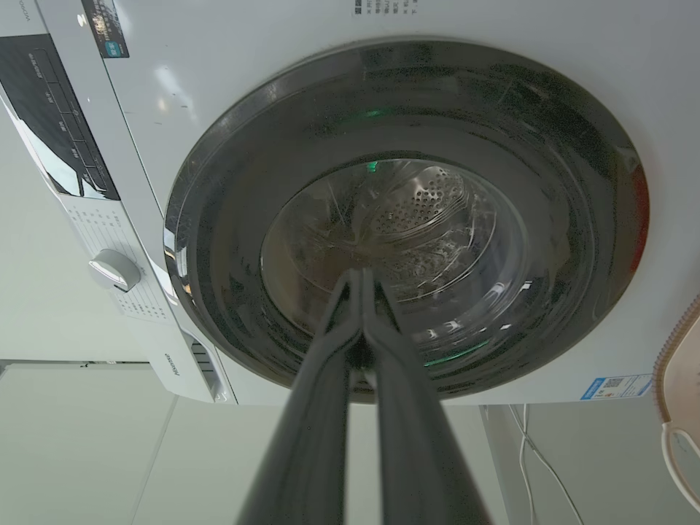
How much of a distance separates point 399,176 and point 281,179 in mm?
136

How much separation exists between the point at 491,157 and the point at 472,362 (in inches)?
12.10

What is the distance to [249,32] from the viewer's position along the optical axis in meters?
0.277

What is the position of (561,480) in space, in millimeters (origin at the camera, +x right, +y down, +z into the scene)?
(570, 590, 951)

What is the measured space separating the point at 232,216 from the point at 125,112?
0.472ft

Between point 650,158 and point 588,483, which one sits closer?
point 650,158

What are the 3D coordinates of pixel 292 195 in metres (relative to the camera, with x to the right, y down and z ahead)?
(-0.053, -0.062, 0.328)

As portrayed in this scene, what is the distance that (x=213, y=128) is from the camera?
29.6 centimetres

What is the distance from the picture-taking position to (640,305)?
1.545ft

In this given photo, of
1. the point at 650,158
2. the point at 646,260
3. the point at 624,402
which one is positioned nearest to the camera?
the point at 650,158

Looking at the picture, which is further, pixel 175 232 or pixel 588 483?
pixel 588 483

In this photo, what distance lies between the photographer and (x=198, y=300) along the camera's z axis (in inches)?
16.09

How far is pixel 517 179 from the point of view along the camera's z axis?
321 millimetres

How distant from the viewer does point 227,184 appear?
1.036ft

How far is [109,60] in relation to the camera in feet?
1.042

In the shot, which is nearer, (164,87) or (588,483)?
(164,87)

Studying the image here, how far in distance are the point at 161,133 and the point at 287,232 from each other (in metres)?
0.154

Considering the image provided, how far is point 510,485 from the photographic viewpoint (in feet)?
4.177

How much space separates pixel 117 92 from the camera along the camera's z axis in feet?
1.091

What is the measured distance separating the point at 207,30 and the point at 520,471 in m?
1.447

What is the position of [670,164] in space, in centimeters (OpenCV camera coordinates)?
(32.5, -10.0, 34.9)

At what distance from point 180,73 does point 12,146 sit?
1.297 ft

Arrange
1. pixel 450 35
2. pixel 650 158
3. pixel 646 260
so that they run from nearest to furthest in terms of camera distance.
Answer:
pixel 450 35 → pixel 650 158 → pixel 646 260
